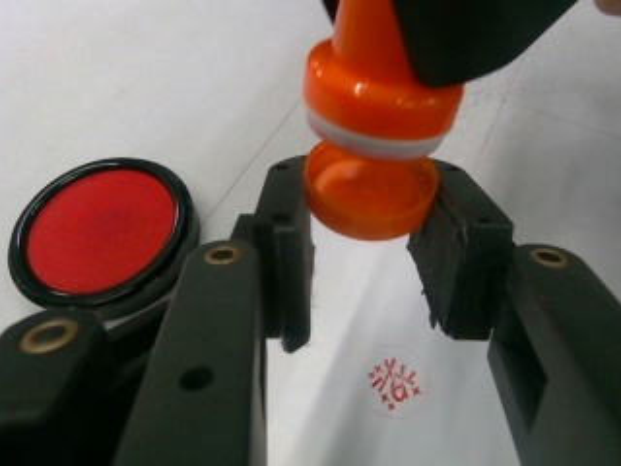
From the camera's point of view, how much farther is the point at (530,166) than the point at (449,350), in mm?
Approximately 41mm.
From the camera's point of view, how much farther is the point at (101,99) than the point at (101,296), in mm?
Approximately 73mm.
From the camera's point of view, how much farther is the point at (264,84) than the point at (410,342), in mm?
Approximately 76mm.
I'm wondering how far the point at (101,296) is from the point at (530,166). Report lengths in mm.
Approximately 185mm.
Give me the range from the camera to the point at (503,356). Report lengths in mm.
Approximately 72mm.
